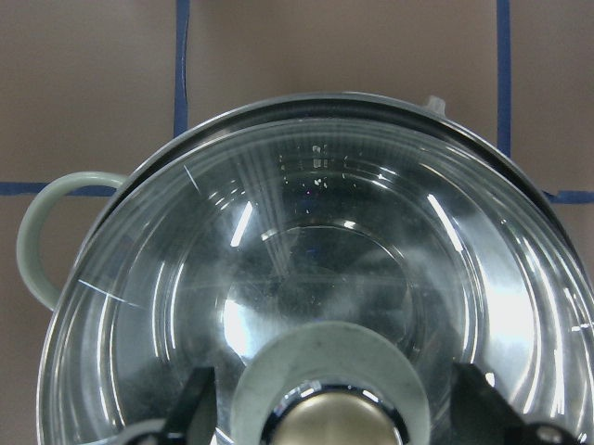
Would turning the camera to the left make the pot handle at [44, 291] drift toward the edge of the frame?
no
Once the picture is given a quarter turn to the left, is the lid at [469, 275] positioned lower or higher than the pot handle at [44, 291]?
higher
